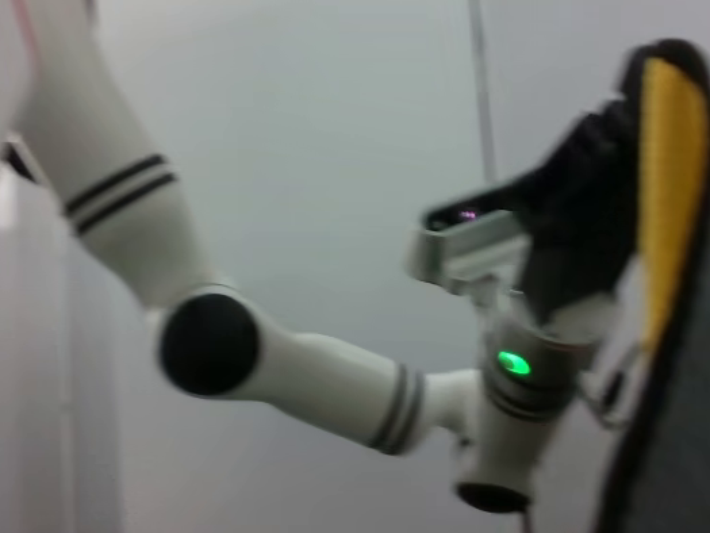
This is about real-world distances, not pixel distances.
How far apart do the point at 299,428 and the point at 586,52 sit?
1.511ft

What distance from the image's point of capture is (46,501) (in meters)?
2.922

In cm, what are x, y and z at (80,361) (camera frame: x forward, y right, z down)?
(339.3, -113.0, 39.2)

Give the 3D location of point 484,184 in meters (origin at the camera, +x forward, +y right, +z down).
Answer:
(0.802, 0.127, -0.080)

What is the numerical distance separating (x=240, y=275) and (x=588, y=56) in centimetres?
40.6

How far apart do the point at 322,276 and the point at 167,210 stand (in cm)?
34.7

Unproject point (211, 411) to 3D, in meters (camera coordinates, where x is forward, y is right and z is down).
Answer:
(0.817, -0.142, 0.144)

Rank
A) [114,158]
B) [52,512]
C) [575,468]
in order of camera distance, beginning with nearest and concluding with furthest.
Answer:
1. [114,158]
2. [575,468]
3. [52,512]

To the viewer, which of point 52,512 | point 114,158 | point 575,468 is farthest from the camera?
point 52,512

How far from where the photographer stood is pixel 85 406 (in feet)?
11.052

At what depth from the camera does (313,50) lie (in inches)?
33.10

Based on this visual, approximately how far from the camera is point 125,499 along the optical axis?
2.672 feet

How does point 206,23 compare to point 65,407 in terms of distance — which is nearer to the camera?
point 206,23

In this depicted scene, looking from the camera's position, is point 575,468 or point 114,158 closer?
point 114,158

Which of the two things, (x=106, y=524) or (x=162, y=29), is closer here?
(x=162, y=29)

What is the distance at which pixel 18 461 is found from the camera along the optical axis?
2.742 m

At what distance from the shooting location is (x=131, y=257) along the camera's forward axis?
483 mm

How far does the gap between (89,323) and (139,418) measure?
8.978 ft

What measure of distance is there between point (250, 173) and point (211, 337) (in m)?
0.372

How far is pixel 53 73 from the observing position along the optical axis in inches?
17.36

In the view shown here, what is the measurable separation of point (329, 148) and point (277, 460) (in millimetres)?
314

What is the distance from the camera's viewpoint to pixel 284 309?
2.687 ft

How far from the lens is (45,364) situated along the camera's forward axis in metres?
3.062
